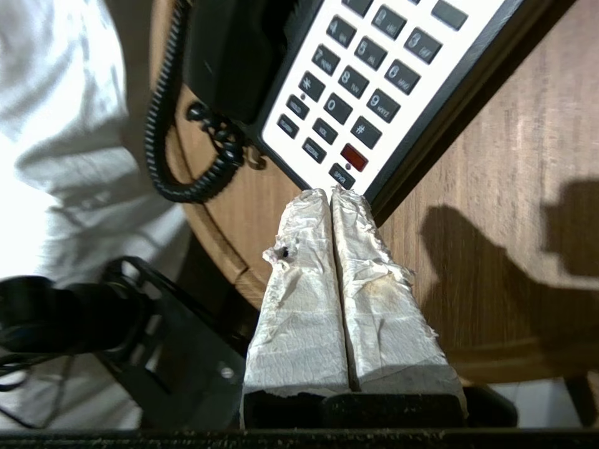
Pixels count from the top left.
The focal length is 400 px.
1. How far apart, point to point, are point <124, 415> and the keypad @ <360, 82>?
910 millimetres.
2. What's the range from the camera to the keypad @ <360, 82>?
193 millimetres.
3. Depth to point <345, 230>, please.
105 millimetres.
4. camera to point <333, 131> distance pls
209 millimetres.
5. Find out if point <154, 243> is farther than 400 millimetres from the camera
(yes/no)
Yes.
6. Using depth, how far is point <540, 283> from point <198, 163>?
249 millimetres.
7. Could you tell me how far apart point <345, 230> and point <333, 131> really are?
116 millimetres.
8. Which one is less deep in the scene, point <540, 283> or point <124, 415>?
Point <540, 283>.
